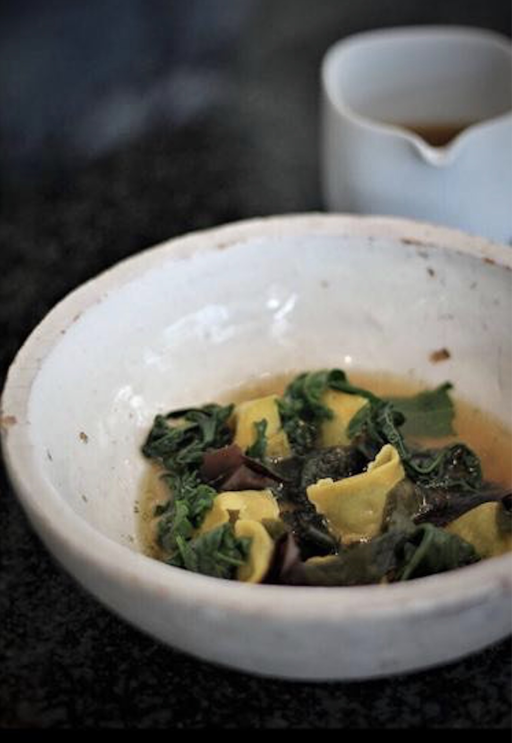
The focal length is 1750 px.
### The white ceramic pitcher less wide than 50mm? Write 1 for yes and 0 for no.
0

### The yellow pasta parcel at (358, 498) less wide than 70mm? Write 1 for yes and 0 for no.
1

### Need the farther of the pitcher spout and the yellow pasta parcel at (358, 498) from the camera.
The pitcher spout is more distant.

